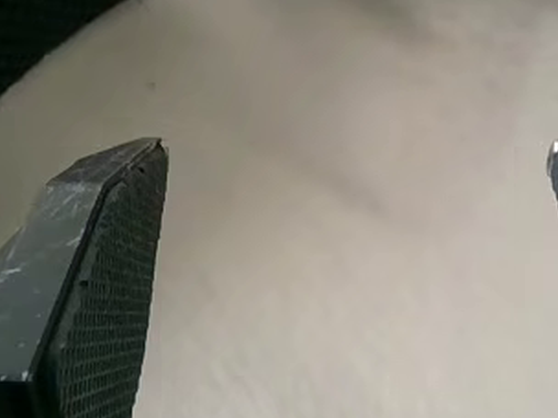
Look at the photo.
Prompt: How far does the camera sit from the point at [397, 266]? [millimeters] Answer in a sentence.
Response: In camera coordinates, the point at [397, 266] has a depth of 187 millimeters.

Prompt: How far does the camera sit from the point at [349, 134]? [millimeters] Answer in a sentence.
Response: In camera coordinates, the point at [349, 134] has a depth of 196 millimeters.

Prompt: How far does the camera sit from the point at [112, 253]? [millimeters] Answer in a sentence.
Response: In camera coordinates, the point at [112, 253] has a depth of 77 millimeters.

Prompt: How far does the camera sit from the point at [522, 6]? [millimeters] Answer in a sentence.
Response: In camera coordinates, the point at [522, 6] has a depth of 236 millimeters.

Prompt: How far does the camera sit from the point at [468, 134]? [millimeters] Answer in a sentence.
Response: In camera coordinates, the point at [468, 134] has a depth of 209 millimeters.

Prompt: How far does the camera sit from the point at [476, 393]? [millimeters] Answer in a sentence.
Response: In camera coordinates, the point at [476, 393] has a depth of 182 millimeters.

